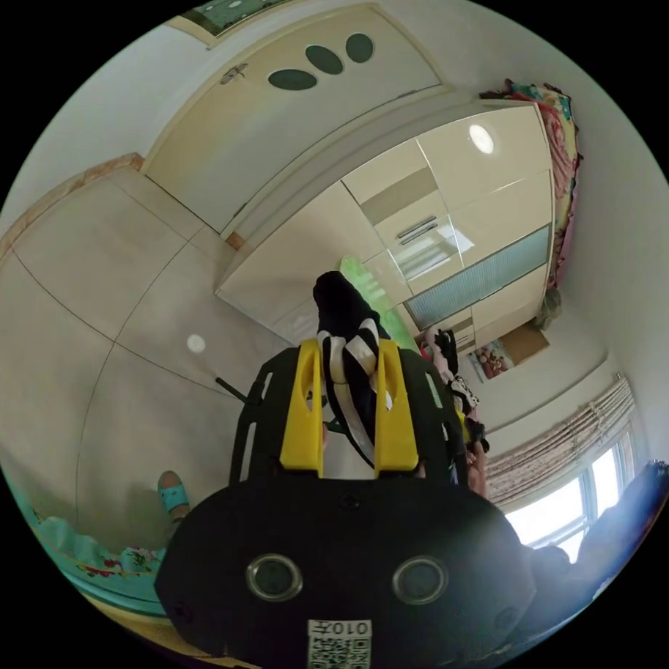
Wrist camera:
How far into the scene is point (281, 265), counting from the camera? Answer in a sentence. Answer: The distance from the camera to point (281, 265) comes out to 1.22 meters.
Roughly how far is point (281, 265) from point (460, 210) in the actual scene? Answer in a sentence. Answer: A string stretched from point (281, 265) to point (460, 210) would measure 1.21 meters.
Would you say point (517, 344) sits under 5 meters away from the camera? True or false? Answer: true
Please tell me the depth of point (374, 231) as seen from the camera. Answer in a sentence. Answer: From the lens, point (374, 231) is about 1.14 meters away.
